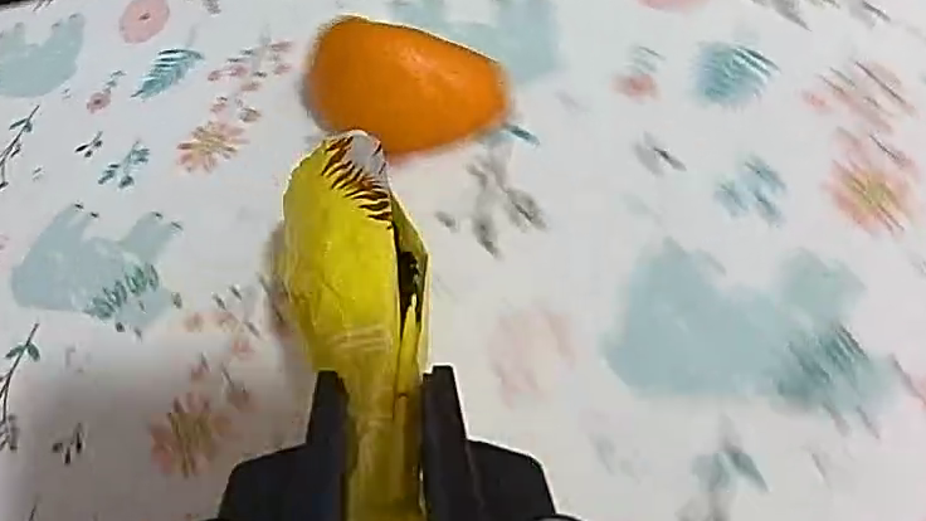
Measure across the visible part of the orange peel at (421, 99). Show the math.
True size ≈ 5.3 cm
Opposite edges: (309, 57), (495, 127)
Apparent size = √((495 − 309)² + (127 − 57)²) = 199 px
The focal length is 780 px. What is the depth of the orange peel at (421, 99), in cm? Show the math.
Depth = focal length × true size / apparent size = 780 × 5.3 / 199 = 20.8 cm
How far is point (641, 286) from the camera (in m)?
0.162
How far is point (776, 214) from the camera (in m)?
0.162
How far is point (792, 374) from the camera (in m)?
0.139
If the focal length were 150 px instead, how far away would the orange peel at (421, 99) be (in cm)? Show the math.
Depth = focal length × true size / apparent size = 150 × 5.3 / 199 = 4.0 cm
